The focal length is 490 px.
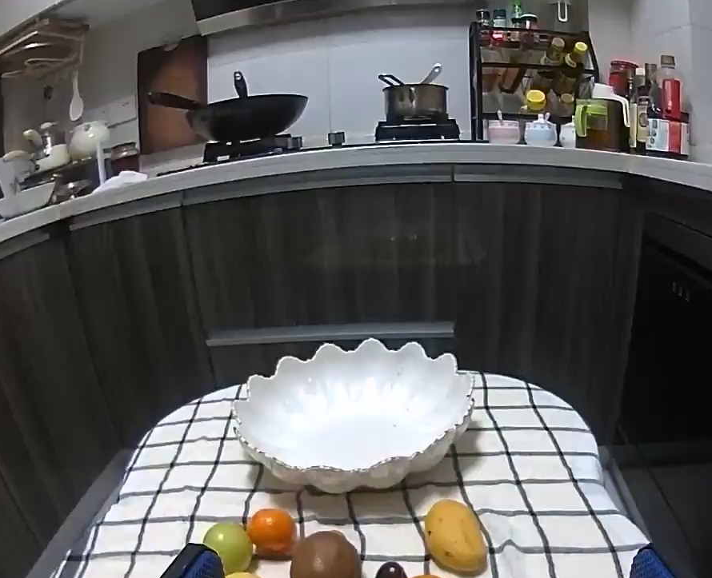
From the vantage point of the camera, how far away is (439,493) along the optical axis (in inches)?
18.51

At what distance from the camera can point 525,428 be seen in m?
0.569

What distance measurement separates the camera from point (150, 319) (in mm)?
1169

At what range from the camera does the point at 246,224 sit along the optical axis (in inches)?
42.11

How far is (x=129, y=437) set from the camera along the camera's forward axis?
1295mm

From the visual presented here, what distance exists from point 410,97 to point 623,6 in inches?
29.03

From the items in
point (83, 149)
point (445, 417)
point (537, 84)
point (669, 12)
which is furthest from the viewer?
point (83, 149)

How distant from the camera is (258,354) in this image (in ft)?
3.791

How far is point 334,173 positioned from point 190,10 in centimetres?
101.3

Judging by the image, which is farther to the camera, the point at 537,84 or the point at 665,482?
the point at 537,84

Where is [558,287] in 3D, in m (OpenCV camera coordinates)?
(0.431, -0.015, 1.004)

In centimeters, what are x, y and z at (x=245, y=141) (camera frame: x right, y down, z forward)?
(-29.8, -40.0, 126.2)

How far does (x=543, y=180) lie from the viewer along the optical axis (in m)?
0.949

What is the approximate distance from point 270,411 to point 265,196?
1.862 feet

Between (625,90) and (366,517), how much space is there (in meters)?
1.244

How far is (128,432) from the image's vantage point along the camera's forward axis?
1.292 m

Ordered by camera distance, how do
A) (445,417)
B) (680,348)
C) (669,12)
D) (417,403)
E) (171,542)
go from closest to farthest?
(171,542), (445,417), (417,403), (680,348), (669,12)

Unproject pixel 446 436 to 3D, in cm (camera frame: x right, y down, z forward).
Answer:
(8.7, 14.2, 45.8)

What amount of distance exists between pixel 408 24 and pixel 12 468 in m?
1.596

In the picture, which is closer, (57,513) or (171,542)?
(171,542)

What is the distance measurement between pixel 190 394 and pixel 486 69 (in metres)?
1.169

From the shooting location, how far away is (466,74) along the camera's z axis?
1.421 metres

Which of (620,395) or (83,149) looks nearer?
(620,395)
